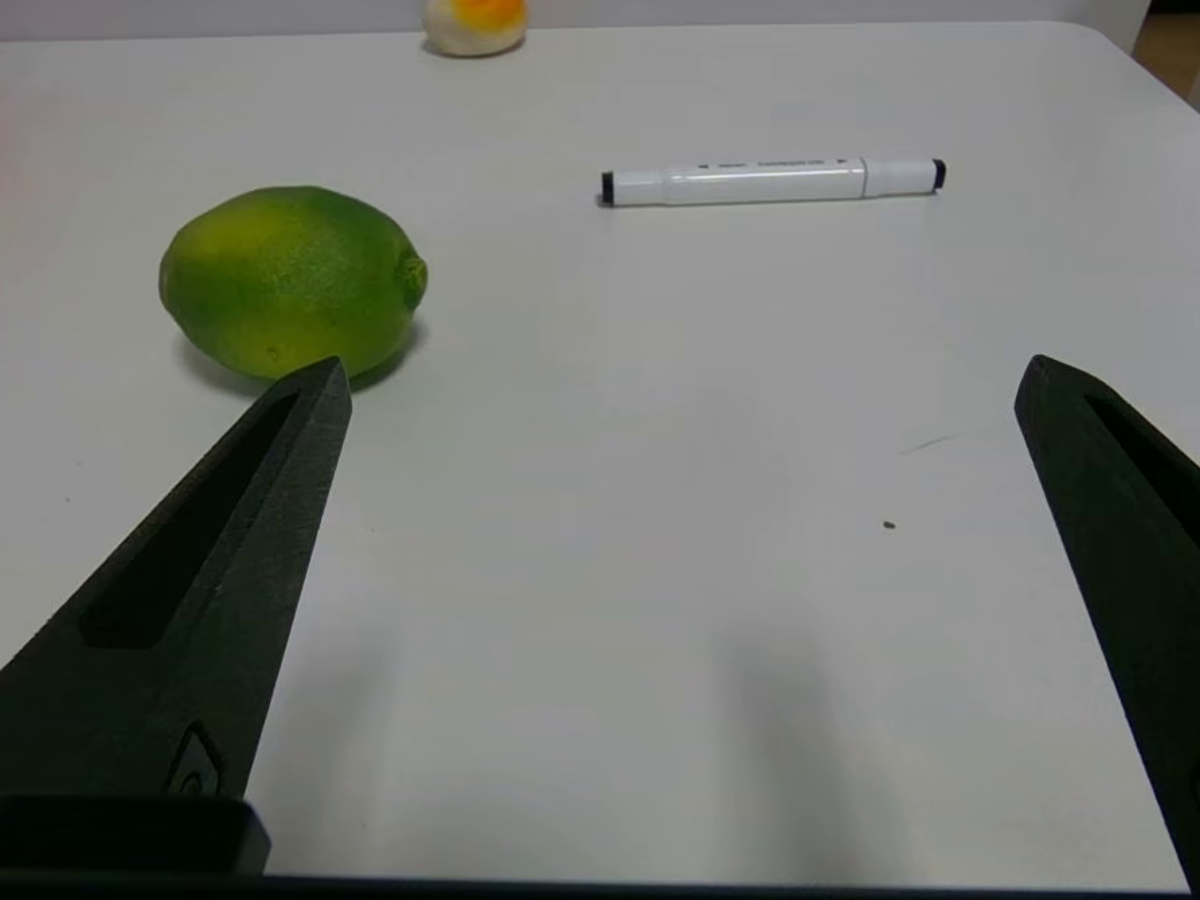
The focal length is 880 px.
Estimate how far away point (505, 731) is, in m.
0.204
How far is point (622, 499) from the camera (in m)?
0.260
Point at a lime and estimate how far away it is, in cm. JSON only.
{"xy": [292, 282], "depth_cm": 26.8}
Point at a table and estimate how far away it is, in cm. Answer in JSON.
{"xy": [598, 499], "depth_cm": 26.0}
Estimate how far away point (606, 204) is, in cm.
39.6
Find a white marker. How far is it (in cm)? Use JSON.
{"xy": [770, 182], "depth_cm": 38.7}
